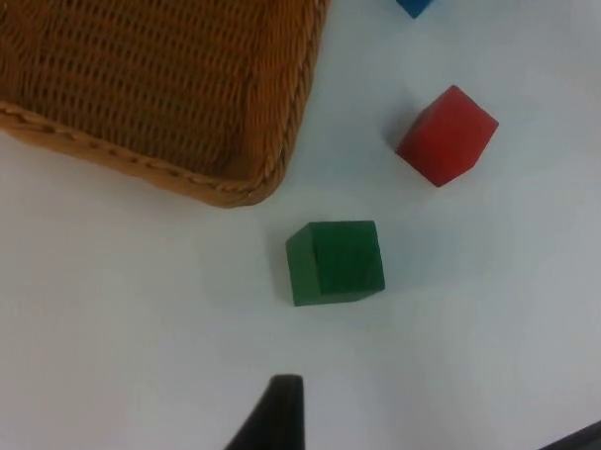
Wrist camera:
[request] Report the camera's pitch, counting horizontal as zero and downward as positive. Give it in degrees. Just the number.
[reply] 63
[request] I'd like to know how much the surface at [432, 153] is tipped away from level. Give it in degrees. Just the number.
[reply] 87
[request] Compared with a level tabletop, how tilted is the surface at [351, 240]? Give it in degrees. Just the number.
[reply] 0
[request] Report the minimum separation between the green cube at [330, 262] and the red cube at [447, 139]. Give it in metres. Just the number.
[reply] 0.091
